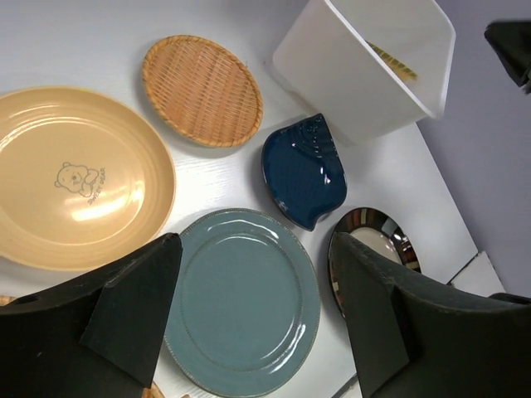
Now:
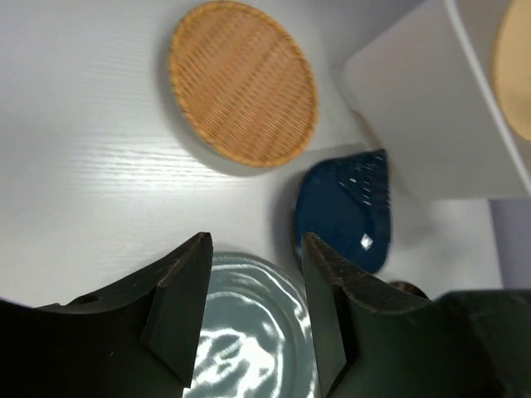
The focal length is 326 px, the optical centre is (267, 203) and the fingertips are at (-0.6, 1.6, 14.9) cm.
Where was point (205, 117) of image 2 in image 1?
[181, 120]
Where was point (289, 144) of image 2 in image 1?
[247, 126]
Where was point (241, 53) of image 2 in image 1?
[193, 70]
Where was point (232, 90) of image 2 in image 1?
[195, 98]
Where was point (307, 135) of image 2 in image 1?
[258, 117]
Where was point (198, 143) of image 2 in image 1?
[181, 141]
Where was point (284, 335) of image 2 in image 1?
[282, 259]
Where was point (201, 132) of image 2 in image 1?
[181, 131]
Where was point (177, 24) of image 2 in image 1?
[143, 61]
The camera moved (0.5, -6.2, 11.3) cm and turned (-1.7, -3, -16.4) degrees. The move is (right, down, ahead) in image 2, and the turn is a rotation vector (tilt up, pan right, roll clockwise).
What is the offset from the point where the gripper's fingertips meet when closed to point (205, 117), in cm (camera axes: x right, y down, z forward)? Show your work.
In image 1: (181, 120)
Lens distortion: small
Corrected for the turn = (181, 120) rotated by (1.7, 3, 16.4) degrees = (226, 92)
Disparity in y = 92 − 117 = -25 px
Pixels from centre = 92 − 203 = -111 px
Depth = (focal length × move down − pixels from centre × move ahead) ÷ disparity = (326 × (-6.2) − (-111) × 11.3) ÷ (-25) = (-2021.2 − (-1254.3)) ÷ (-25) = -766.9 ÷ (-25) = 30.7 cm
Right of the camera = (x − centre x) × depth ÷ focal length = (205 − 267) × 30.7 ÷ 326 = -5.8 cm
Down from the camera = (y − centre y) × depth ÷ focal length = (117 − 203) × 30.7 ÷ 326 = -8.1 cm
Offset = (right, down, depth) − fingertips = (-5.8, -8.1, 30.7) − (-0.6, 1.6, 14.9) = (-5.2, -9.7, 15.8) cm
Between the fingers? no
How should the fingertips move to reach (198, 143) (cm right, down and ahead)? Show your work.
In image 1: (181, 141)
Lens distortion: small
Corrected for the turn = (181, 141) rotated by (1.7, 3, 16.4) degrees = (220, 112)
Disparity in y = 112 − 143 = -31 px
Pixels from centre = 112 − 203 = -91 px
Depth = (focal length × move down − pixels from centre × move ahead) ÷ disparity = (326 × (-6.2) − (-91) × 11.3) ÷ (-31) = (-2021.2 − (-1028.3)) ÷ (-31) = -992.9 ÷ (-31) = 32.0 cm
Right of the camera = (x − centre x) × depth ÷ focal length = (198 − 267) × 32.0 ÷ 326 = -6.8 cm
Down from the camera = (y − centre y) × depth ÷ focal length = (143 − 203) × 32.0 ÷ 326 = -5.9 cm
Offset = (right, down, depth) − fingertips = (-6.8, -5.9, 32.0) − (-0.6, 1.6, 14.9) = (-6.2, -7.5, 17.1) cm
Between the fingers? no
